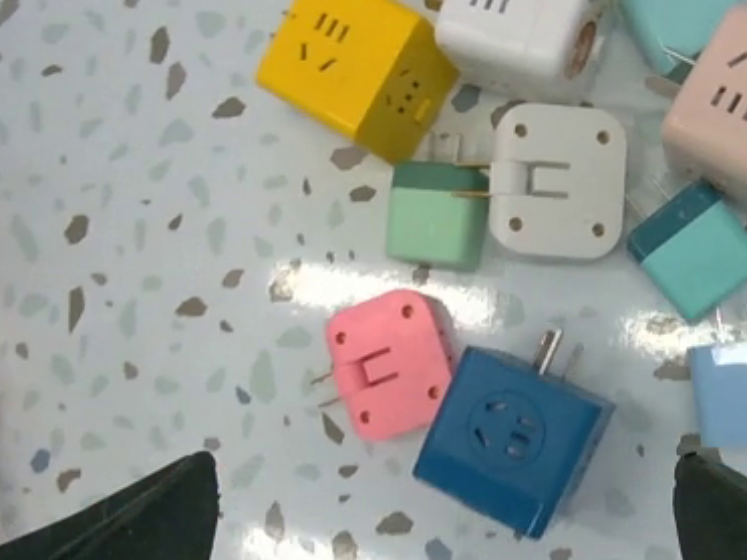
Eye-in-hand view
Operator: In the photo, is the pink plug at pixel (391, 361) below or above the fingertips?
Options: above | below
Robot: above
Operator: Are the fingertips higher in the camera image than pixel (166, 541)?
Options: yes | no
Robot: yes
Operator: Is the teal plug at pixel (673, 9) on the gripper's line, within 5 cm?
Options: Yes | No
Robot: No
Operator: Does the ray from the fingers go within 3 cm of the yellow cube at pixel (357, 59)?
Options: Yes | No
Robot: No
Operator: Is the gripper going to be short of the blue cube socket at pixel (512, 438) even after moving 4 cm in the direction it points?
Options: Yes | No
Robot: Yes
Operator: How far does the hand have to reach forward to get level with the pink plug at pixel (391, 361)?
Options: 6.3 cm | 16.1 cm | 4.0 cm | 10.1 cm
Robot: 16.1 cm
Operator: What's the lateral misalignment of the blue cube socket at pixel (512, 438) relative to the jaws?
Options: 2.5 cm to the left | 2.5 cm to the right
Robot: 2.5 cm to the right
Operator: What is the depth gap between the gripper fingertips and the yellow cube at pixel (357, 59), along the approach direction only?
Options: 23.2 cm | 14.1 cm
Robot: 23.2 cm
